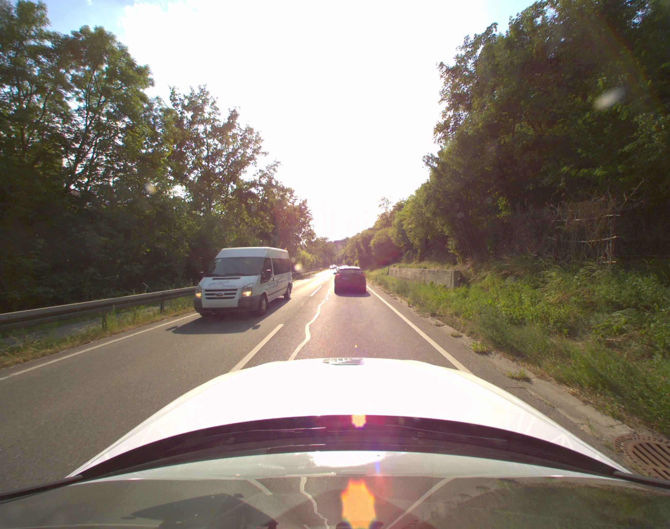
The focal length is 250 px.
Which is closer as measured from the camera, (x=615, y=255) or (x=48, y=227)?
(x=615, y=255)

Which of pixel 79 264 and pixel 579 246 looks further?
pixel 79 264

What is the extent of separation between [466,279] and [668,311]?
274 inches

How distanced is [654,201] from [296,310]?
33.0 ft

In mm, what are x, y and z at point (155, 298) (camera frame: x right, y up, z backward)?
(-5789, -1115, -7873)

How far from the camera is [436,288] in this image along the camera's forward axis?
39.5ft

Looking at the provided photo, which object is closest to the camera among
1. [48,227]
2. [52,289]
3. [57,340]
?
[57,340]

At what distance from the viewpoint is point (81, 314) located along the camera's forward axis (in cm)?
559

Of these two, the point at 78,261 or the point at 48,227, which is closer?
the point at 48,227

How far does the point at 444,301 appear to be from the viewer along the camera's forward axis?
869 cm

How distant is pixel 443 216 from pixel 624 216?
674 cm

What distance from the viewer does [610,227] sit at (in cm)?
661

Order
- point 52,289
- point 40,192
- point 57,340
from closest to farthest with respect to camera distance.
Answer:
1. point 57,340
2. point 52,289
3. point 40,192

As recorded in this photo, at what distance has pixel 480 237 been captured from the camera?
1182 cm

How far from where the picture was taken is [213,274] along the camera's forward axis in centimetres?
1989

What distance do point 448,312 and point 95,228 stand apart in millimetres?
13525

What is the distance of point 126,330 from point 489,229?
12.7 metres

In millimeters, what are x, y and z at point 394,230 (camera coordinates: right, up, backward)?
(6890, 4025, -31676)

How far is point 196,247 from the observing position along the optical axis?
15745mm

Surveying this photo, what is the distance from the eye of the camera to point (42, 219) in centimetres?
876

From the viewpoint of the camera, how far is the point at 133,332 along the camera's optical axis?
609 cm

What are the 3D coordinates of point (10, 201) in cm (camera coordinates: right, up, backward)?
(-1202, 223, -917)

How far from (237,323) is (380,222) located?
1738 inches
